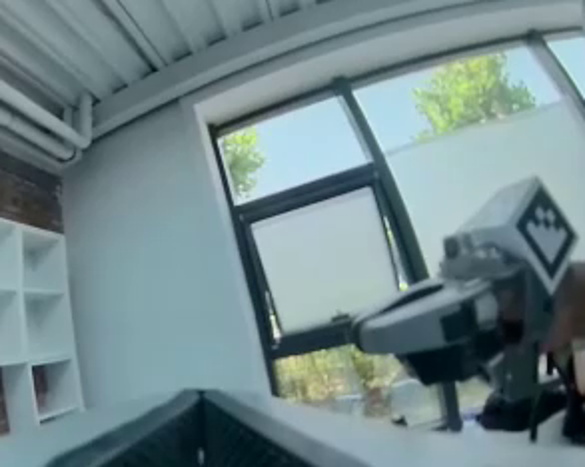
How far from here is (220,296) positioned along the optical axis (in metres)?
1.697

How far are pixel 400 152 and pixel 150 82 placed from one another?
1.869 m

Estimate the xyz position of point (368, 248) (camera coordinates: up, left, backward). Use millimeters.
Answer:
(-100, -521, -2155)

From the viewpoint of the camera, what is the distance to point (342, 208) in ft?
7.229

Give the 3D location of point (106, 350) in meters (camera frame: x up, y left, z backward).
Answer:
(-0.770, 1.144, -1.590)

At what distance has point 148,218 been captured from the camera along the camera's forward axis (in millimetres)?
1799

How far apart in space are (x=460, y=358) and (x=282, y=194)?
1.971 meters

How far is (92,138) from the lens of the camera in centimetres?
189.3

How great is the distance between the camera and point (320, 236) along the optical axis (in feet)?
7.116

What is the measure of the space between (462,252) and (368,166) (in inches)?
79.03

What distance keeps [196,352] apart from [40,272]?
106.2cm

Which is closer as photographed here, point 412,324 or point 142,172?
point 412,324

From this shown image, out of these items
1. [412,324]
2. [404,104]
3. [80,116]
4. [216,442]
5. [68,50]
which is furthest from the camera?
[404,104]

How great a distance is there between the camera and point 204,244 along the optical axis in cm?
176.4

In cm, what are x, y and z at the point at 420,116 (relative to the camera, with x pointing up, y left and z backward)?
(86.6, -99.7, -229.9)

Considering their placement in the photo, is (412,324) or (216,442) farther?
(412,324)

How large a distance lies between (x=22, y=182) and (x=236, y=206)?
158.7 cm

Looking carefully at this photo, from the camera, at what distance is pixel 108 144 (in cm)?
193.3

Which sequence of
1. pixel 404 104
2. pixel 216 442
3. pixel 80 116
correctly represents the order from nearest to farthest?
pixel 216 442
pixel 80 116
pixel 404 104

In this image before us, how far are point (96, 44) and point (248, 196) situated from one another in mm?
1501

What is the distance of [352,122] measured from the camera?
2272mm

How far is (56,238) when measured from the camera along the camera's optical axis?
1384mm

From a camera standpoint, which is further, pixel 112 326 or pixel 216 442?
pixel 112 326
